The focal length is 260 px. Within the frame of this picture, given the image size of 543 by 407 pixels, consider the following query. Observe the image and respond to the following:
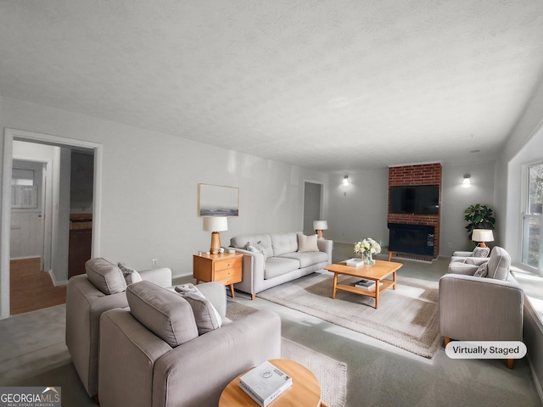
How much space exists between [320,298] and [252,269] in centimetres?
104

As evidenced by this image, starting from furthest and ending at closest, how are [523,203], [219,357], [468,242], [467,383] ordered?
1. [468,242]
2. [523,203]
3. [467,383]
4. [219,357]

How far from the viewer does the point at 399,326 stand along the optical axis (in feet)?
9.50

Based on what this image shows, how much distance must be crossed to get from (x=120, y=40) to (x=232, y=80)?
954 millimetres

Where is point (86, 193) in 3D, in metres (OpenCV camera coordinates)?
(-3.31, -0.17, 4.70)

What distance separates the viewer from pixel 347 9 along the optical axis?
1.58 m

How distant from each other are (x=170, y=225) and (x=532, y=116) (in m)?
4.98

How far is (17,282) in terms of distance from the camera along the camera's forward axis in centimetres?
418

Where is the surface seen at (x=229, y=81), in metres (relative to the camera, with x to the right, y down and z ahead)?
(-0.41, -1.19, 2.56)

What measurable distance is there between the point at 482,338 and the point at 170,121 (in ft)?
14.4

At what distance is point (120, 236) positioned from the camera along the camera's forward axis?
390cm

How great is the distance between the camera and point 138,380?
4.10ft

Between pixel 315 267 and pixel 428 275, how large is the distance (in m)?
2.19

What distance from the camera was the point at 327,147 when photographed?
205 inches

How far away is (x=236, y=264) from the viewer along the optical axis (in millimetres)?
3770

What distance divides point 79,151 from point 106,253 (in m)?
2.08

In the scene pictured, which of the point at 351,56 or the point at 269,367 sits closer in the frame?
the point at 269,367

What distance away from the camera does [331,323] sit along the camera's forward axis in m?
2.95

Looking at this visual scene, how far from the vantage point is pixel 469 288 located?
241 cm

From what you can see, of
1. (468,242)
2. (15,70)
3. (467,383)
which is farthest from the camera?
(468,242)

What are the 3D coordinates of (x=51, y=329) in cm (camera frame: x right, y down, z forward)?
(-229, 131, 273)

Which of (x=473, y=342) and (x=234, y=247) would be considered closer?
(x=473, y=342)

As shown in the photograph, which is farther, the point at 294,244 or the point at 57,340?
the point at 294,244
